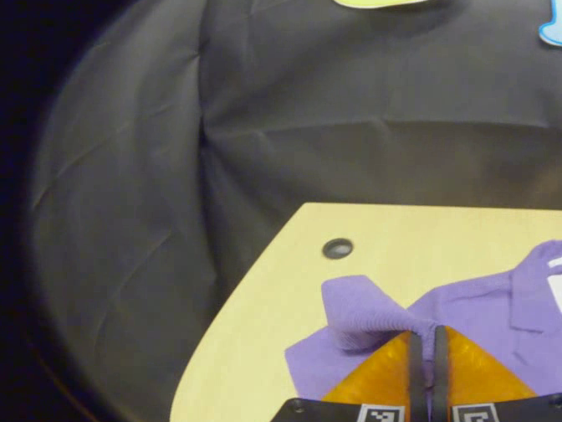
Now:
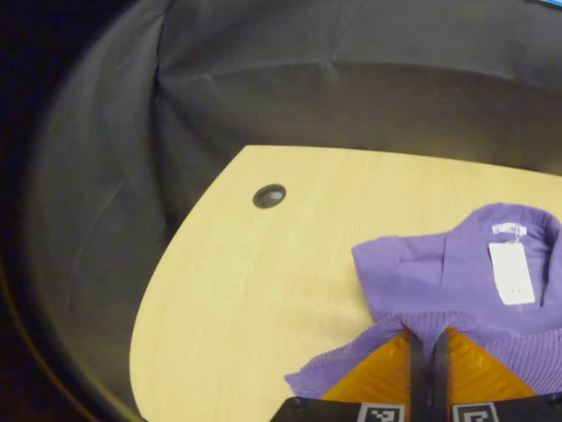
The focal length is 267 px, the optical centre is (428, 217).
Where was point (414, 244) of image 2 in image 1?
[483, 283]
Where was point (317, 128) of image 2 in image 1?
[375, 185]
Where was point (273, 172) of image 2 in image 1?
[338, 227]
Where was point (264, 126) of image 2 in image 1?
[325, 186]
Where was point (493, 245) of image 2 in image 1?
[552, 277]
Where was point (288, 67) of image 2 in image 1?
[342, 127]
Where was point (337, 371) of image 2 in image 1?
hidden
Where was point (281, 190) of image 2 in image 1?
[347, 244]
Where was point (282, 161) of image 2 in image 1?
[345, 216]
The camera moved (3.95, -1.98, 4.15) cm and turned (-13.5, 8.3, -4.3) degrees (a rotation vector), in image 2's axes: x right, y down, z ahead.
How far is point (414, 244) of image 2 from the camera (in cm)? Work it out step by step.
In image 1: (483, 283)
Lens distortion: too large to triangulate
Depth ≈ 35.2 cm
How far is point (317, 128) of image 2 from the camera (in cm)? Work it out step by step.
In image 1: (375, 185)
Lens distortion: too large to triangulate
Depth ≈ 50.0 cm
